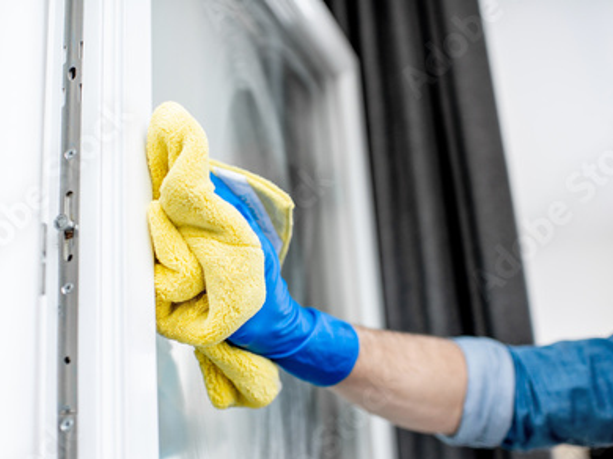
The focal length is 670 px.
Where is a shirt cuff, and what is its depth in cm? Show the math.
Pixel: (484, 393)
Edge pixels: (480, 447), (491, 340)
Size in pixels = √((491 − 480)² + (447 − 340)²) = 108 px
Real size ≈ 11.4 cm
Distance = focal length × real size ÷ size in pixels = 670 × 11.4 ÷ 108 = 70.7 cm
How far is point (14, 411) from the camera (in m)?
0.44
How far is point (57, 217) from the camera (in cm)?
46.6
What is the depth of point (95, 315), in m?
0.44
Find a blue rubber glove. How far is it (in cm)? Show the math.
Pixel: (293, 323)
Edge pixels: (211, 173), (332, 384)
Size in pixels = √((332 − 211)² + (384 − 173)²) = 243 px
Real size ≈ 21.2 cm
Distance = focal length × real size ÷ size in pixels = 670 × 21.2 ÷ 243 = 58.5 cm
